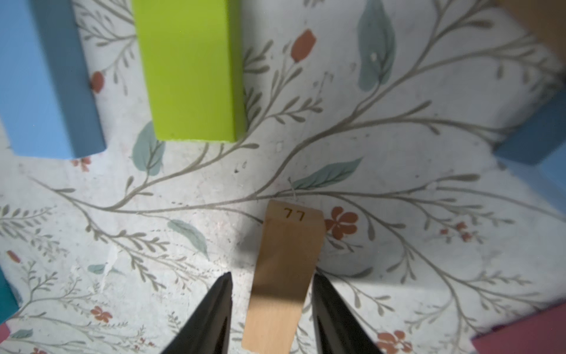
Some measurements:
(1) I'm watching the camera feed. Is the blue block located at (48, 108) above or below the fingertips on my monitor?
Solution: The blue block located at (48, 108) appears above the fingertips in the image.
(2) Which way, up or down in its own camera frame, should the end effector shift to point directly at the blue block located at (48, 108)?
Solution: Up in the wrist-cam view.
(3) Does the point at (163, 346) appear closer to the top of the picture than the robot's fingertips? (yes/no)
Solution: No.
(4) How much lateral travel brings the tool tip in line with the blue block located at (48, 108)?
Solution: Probably 85 millimeters to the left.
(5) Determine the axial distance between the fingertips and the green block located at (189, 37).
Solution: Looks like 8 millimeters.
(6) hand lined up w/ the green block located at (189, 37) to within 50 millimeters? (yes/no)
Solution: No.
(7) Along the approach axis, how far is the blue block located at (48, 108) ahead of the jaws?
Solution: Looks like 12 millimeters.
